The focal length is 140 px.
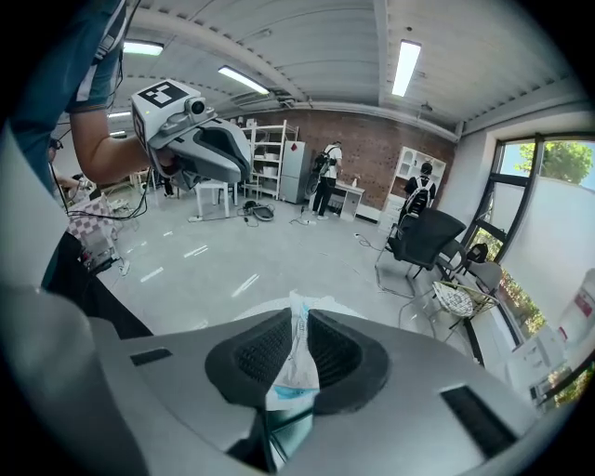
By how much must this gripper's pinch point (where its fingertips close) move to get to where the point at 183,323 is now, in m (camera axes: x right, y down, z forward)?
(-0.943, 0.630, 0.752)

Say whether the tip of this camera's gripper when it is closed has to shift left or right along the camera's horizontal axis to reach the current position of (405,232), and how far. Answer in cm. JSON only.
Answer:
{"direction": "right", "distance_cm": 107.3}

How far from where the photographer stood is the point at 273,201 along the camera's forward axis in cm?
392.7

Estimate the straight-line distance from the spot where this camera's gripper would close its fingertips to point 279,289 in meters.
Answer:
1.34

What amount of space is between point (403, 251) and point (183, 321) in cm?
214.4

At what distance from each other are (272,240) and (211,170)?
2039 millimetres

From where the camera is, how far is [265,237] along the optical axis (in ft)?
7.14

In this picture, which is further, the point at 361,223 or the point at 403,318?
the point at 361,223

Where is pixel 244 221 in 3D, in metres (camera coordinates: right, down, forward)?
(-1.038, -0.344, 2.566)

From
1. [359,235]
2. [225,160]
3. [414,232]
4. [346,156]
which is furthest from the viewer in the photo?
[346,156]

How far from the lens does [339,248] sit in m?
2.19

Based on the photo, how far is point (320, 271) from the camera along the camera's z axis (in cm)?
167.8

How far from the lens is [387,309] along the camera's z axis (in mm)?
1265

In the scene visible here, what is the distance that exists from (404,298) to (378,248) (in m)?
1.14

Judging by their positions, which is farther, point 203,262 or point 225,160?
point 203,262

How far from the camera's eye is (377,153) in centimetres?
299.4

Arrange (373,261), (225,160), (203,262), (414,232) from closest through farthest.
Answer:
(225,160), (414,232), (203,262), (373,261)

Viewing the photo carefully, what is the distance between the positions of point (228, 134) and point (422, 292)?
2.38 m

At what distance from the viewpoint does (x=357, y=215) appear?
12.500 ft

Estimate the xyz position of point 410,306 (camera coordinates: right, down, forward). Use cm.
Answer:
(128.9, 77.4, 129.8)

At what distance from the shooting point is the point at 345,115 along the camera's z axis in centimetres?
292.6

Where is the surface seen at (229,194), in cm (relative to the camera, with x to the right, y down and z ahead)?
(-212.8, -136.4, 389.6)

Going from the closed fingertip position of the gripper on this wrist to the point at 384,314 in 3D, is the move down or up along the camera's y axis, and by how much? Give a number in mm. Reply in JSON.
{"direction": "down", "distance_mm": 705}

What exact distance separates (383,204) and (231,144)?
13.532 ft

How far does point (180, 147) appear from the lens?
0.379ft

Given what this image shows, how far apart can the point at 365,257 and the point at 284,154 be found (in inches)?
128.09

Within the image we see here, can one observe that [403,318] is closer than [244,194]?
Yes
